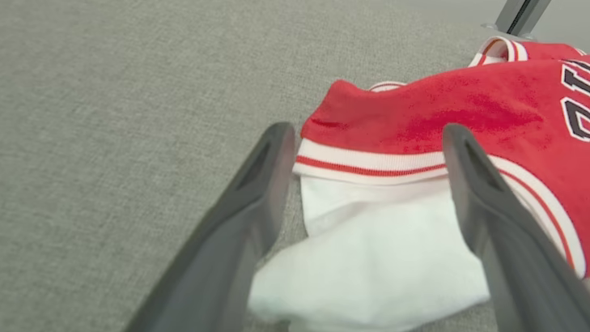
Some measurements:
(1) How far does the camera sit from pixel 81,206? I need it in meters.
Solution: 0.179
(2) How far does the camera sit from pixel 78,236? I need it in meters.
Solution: 0.171
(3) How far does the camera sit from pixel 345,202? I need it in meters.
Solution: 0.181
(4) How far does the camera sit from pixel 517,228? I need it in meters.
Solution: 0.068
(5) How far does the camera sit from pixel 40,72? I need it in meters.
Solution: 0.227
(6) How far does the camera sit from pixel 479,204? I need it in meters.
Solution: 0.075
